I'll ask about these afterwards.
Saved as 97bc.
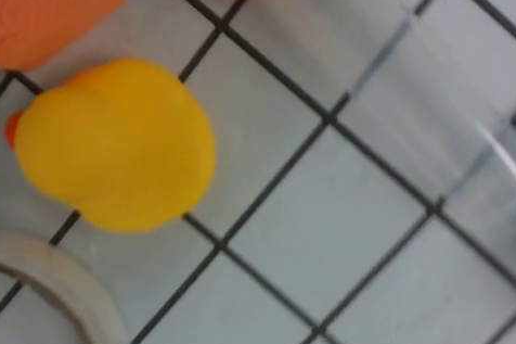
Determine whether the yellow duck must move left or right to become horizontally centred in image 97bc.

Right.

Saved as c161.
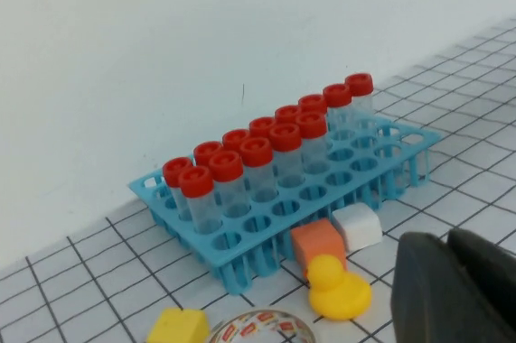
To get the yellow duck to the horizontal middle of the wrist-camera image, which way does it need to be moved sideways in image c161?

Left.

